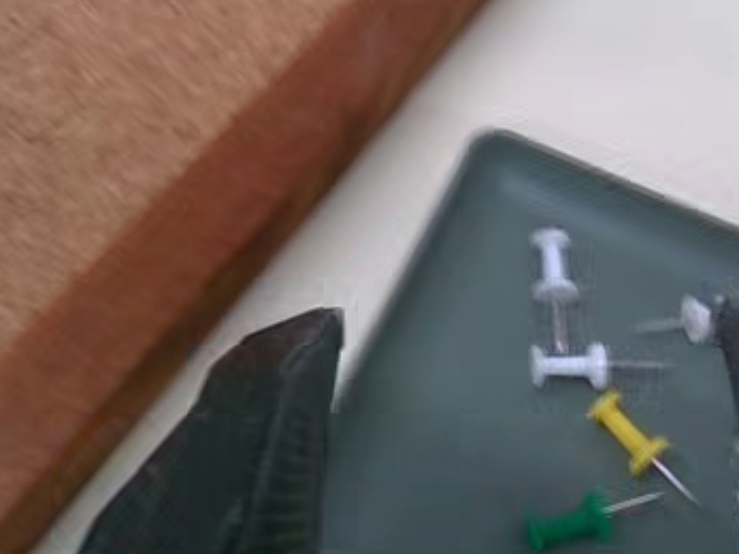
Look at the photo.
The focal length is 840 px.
Depth estimate for the surface at (133, 514), please. (Unit: inches) Answer: 2.7 inches
Depth estimate for the surface at (260, 271), please. (Unit: inches) Answer: 6.0 inches
Depth estimate for the surface at (186, 273), please. (Unit: inches) Answer: 5.5 inches
Depth estimate for the surface at (339, 212), please. (Unit: inches) Answer: 6.3 inches
Depth estimate for the surface at (339, 135), please. (Unit: inches) Answer: 6.1 inches
Depth estimate for the surface at (175, 457), please. (Unit: inches) Answer: 2.9 inches
Where along the depth axis is the surface at (314, 542), counting from the camera (inches)? Answer: 3.2 inches
Based on this photo, what's the distance between the surface at (175, 457) and the surface at (186, 273) (inches)? Answer: 2.7 inches
